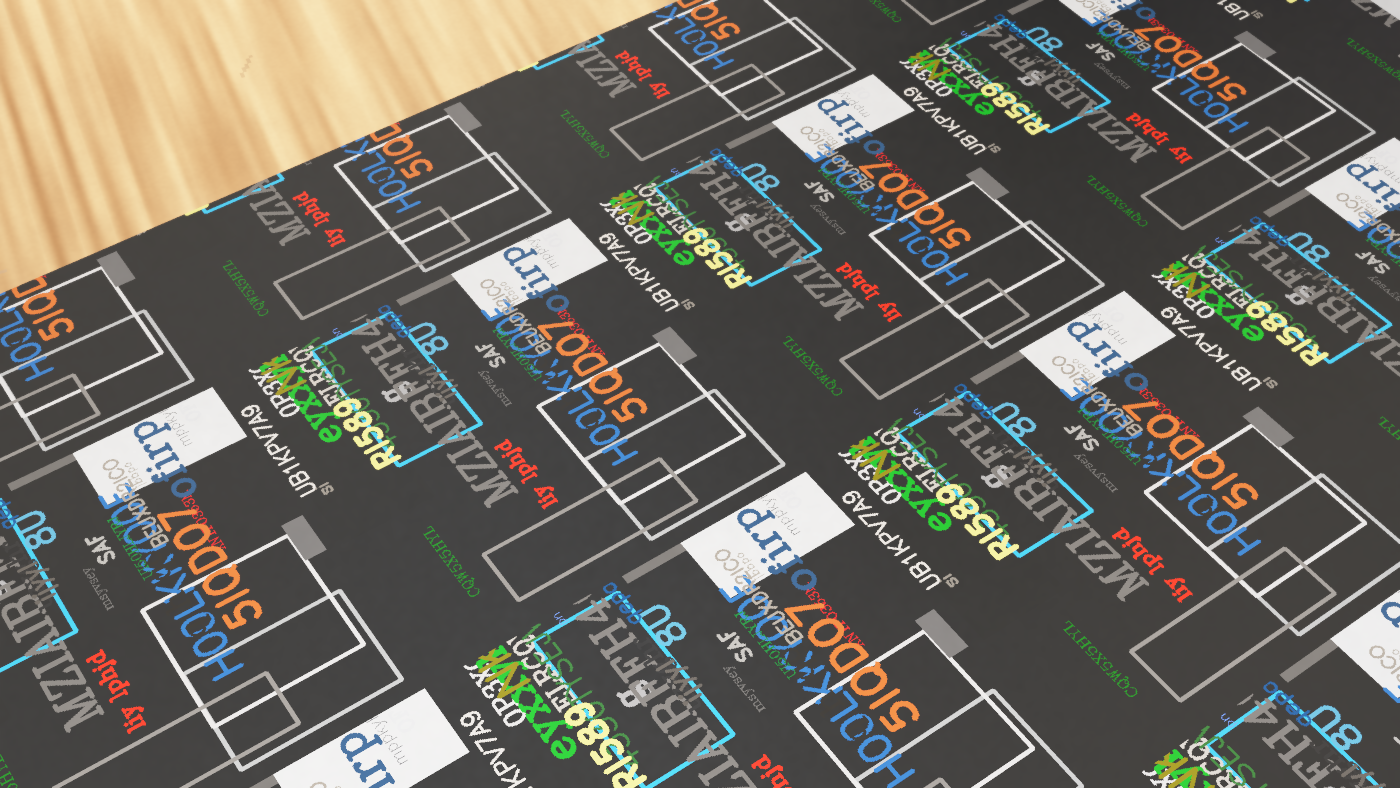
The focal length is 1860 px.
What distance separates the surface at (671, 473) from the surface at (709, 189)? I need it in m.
I get 0.052 m.

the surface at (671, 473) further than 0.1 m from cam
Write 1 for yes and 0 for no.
1

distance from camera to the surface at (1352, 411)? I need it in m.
About 0.241 m.

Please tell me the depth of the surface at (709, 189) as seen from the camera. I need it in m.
Estimated at 0.266 m.

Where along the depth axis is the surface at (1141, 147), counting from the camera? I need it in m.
Around 0.273 m.

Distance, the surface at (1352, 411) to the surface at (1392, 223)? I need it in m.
Somewhere around 0.037 m.

